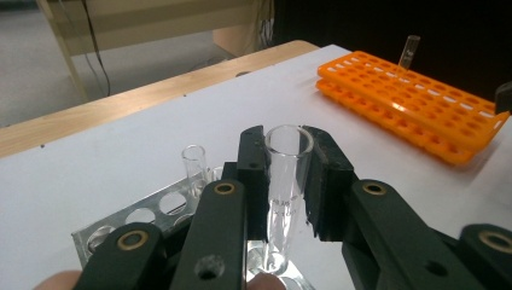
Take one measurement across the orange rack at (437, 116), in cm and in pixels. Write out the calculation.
True size ≈ 23.8 cm
Opposite edges: (335, 60), (488, 142)
Size in pixels = √((488 - 335)² + (142 - 60)²) = 174 px
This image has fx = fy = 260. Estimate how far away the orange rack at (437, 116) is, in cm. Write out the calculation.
Depth = focal length × true size / size in pixels = 260 × 23.8 / 174 = 35.6 cm
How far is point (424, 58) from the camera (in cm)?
96.1
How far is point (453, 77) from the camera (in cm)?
90.3
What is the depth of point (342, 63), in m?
0.435
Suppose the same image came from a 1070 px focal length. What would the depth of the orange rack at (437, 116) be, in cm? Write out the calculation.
Depth = focal length × true size / size in pixels = 1070 × 23.8 / 174 = 146.4 cm
